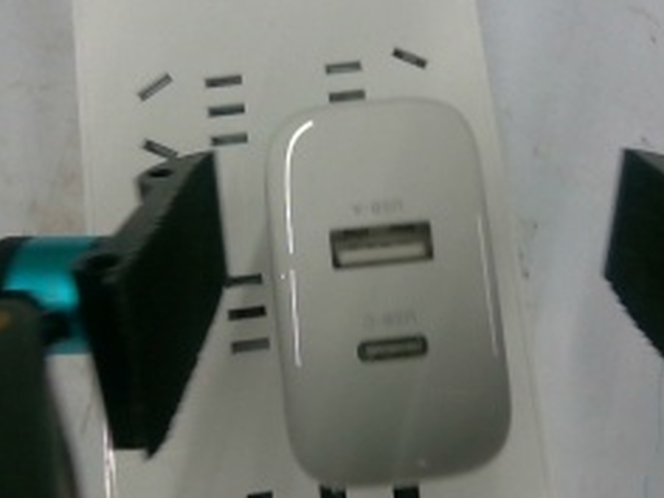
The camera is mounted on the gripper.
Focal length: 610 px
- Point to the small white charger.
- <386, 291>
